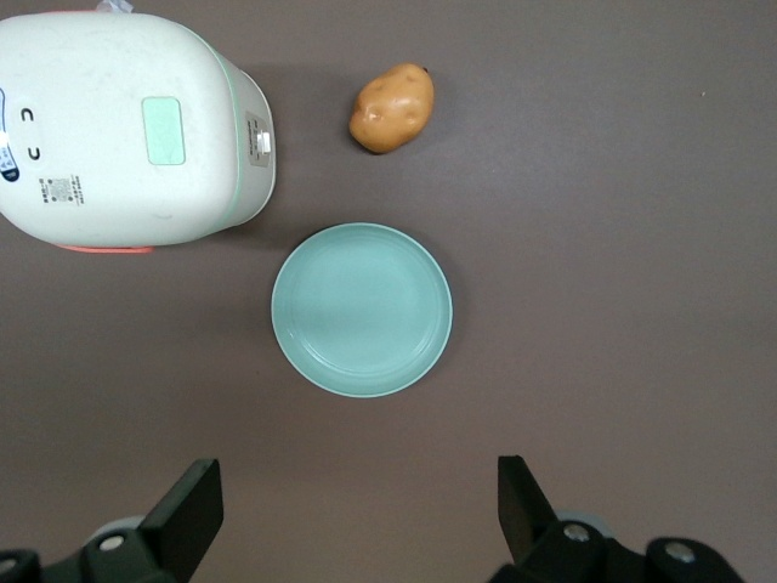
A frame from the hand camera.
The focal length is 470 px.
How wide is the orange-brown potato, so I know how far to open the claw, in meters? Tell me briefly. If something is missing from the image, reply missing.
roughly 0.090 meters
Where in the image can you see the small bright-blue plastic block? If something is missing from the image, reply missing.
missing
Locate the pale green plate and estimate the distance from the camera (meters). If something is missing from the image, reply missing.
[362, 310], 0.525 meters
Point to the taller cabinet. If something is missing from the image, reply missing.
missing
